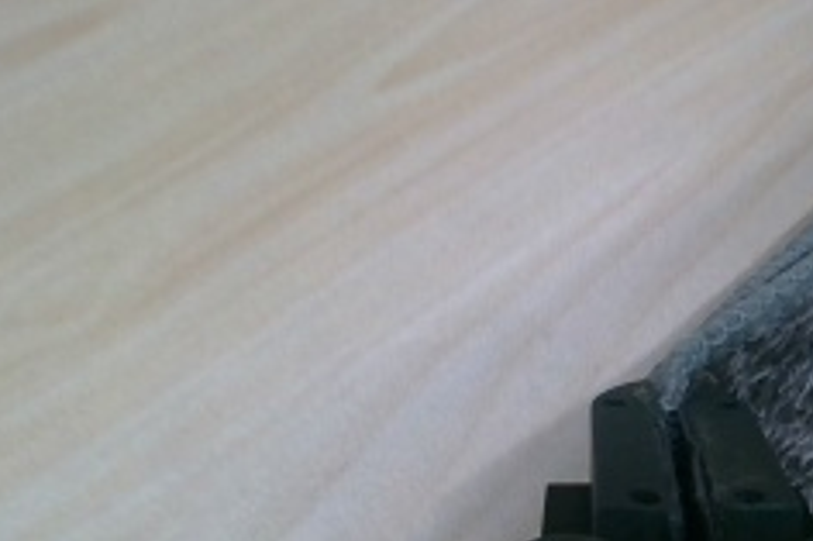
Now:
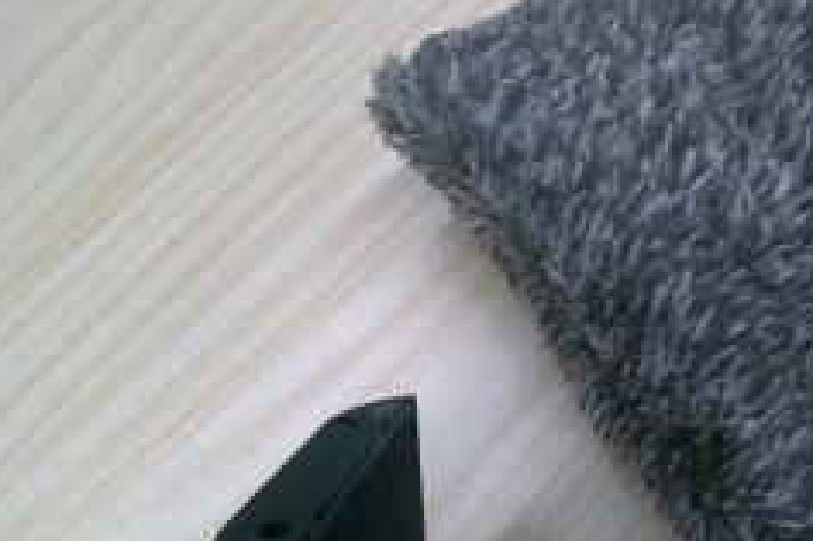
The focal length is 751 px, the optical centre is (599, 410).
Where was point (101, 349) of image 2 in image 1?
out of view
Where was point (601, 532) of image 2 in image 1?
out of view
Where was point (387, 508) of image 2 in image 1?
on the gripper
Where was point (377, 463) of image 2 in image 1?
on the gripper
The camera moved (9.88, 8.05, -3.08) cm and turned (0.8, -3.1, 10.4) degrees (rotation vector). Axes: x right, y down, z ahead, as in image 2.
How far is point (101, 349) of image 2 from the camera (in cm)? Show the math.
Same point in image 1: out of view, so can't triangulate
Depth ≈ 13.8 cm
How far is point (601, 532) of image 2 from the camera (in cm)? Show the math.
Same point in image 1: out of view, so can't triangulate
Depth ≈ 11.8 cm
